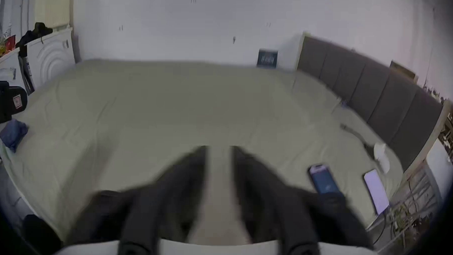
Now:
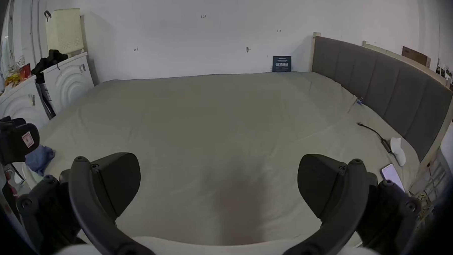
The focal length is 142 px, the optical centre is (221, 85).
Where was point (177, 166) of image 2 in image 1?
[145, 150]
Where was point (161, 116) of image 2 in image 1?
[136, 97]
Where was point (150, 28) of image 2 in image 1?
[138, 8]
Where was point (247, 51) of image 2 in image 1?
[233, 42]
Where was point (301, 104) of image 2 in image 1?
[283, 99]
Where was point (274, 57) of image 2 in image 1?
[260, 51]
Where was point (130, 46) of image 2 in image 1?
[115, 25]
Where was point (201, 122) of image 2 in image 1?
[176, 106]
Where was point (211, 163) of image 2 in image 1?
[181, 150]
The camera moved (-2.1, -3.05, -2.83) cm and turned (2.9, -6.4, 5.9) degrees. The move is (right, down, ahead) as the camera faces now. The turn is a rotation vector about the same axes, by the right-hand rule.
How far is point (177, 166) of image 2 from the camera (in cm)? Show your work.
In image 1: (145, 150)
Lens distortion: too large to triangulate
Depth ≈ 36.3 cm
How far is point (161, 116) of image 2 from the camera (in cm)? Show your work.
In image 1: (136, 97)
Lens distortion: too large to triangulate
Depth ≈ 59.8 cm
